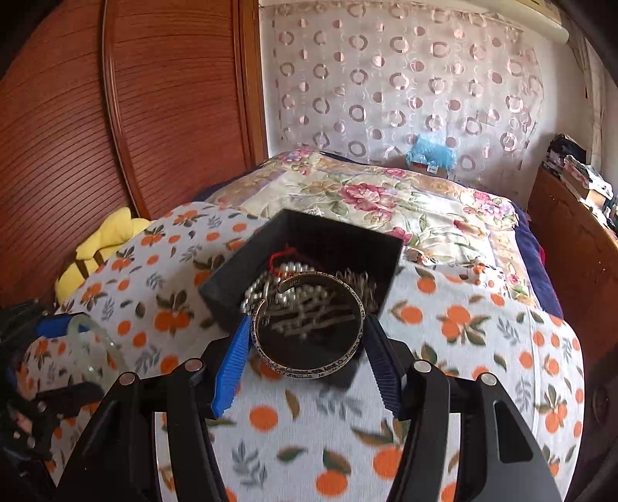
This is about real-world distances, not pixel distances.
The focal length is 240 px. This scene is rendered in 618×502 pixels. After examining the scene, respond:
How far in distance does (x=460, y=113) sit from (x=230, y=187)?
172.6 centimetres

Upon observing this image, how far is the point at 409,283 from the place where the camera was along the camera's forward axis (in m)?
0.234

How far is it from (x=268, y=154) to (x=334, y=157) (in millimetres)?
1176

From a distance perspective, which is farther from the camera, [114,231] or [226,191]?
[226,191]

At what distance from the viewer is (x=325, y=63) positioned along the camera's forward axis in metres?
1.442

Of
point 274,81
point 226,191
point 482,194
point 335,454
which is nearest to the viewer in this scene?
point 335,454

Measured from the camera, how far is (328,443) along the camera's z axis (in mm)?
129

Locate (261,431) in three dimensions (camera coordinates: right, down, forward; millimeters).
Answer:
(-33, 123, 136)

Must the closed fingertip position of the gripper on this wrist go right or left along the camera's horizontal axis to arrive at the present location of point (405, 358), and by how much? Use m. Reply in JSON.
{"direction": "right", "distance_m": 0.036}

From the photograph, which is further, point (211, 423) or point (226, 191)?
point (226, 191)

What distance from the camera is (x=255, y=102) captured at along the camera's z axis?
1760 mm

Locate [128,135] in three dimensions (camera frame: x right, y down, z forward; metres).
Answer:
(-0.637, -0.443, 0.573)

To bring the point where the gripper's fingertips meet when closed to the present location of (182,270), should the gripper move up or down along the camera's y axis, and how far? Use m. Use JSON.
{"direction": "up", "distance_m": 0.024}

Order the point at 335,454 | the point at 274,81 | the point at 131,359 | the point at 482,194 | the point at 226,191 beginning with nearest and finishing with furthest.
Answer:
the point at 335,454
the point at 131,359
the point at 226,191
the point at 482,194
the point at 274,81

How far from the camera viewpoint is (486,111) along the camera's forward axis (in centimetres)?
112.8

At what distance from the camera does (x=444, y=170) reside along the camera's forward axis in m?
1.480

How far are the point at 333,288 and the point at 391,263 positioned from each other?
87 millimetres

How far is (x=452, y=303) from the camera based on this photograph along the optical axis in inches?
8.25

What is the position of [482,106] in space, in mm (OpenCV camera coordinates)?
(1301, -1147, 1126)

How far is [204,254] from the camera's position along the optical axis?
286 mm

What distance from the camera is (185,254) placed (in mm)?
288

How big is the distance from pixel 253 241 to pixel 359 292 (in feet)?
0.341

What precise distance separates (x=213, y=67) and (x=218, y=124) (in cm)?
30.5

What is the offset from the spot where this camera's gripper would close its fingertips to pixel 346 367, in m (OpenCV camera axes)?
(0.021, 0.025, -0.002)

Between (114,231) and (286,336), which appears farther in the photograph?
(114,231)

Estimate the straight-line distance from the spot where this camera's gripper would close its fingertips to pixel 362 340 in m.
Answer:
0.031

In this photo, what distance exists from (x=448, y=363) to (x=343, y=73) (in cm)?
204.5
